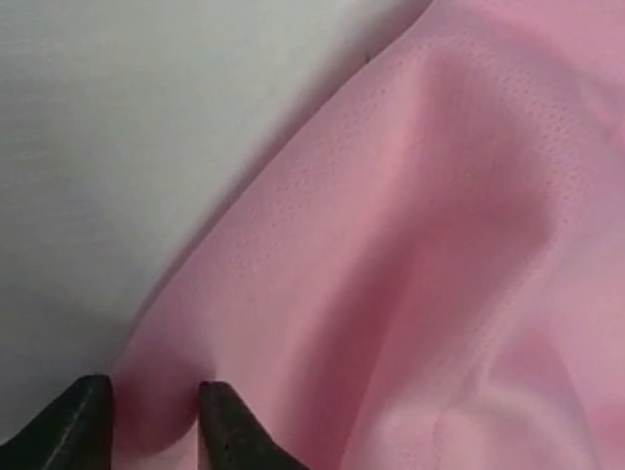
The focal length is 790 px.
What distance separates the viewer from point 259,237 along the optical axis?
0.466 ft

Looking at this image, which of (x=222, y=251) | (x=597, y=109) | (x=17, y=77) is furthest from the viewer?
(x=597, y=109)

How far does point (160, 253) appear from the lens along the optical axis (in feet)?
0.46

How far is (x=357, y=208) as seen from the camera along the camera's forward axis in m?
0.15

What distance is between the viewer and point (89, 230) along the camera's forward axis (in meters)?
0.13

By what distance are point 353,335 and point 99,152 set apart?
0.204ft

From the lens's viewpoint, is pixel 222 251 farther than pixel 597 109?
No

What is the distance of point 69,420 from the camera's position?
4.47 inches

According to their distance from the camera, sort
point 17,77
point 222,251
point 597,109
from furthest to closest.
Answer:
point 597,109
point 222,251
point 17,77

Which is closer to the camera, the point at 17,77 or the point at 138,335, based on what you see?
the point at 17,77

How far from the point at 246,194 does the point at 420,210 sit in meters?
0.03

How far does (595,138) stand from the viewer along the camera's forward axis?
15.0 cm

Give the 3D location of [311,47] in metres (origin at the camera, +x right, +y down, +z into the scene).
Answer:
(-0.001, -0.032, 0.141)

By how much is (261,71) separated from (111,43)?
2.8 cm

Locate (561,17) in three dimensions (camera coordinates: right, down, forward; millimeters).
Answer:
(46, -40, 160)

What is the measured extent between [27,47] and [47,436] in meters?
0.06

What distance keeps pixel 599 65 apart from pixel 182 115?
8.7cm

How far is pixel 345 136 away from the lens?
0.465ft

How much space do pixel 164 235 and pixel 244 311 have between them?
2.1 centimetres

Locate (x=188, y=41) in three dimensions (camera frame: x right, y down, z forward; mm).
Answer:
(-20, -31, 128)

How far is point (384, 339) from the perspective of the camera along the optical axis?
0.15 m

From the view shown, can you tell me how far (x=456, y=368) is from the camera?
0.470 feet
